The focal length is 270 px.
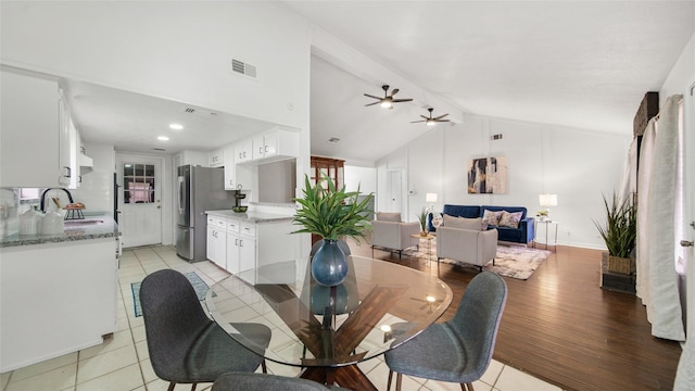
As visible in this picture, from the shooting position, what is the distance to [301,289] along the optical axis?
1.78 m

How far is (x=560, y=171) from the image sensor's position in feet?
20.0

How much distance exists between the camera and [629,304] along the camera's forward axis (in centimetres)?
288

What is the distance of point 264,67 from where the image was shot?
305cm

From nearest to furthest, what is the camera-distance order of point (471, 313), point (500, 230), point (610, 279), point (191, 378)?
point (191, 378) < point (471, 313) < point (610, 279) < point (500, 230)

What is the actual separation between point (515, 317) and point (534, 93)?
10.7 feet

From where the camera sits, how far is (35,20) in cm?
187

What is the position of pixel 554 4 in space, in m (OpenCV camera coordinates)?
(1.56, -1.44, 2.04)

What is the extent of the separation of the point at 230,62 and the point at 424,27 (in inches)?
81.1

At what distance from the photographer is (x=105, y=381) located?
1.75 m

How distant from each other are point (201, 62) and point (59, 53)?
97 centimetres

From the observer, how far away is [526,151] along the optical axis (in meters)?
6.55

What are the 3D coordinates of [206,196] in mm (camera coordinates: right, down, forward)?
(-2454, 9, 4719)

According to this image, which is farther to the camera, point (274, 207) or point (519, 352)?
point (274, 207)

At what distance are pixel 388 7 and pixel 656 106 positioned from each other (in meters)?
3.15

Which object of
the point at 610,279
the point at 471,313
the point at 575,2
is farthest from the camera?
the point at 610,279

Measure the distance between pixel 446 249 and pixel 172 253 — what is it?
4.97m

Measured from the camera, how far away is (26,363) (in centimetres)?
189

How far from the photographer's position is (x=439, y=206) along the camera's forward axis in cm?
803

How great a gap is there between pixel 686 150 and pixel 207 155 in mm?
6389

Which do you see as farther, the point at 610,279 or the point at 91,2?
the point at 610,279

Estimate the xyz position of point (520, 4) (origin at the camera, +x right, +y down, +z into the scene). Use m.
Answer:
(1.38, -1.51, 2.15)

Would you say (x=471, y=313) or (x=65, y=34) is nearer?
(x=471, y=313)
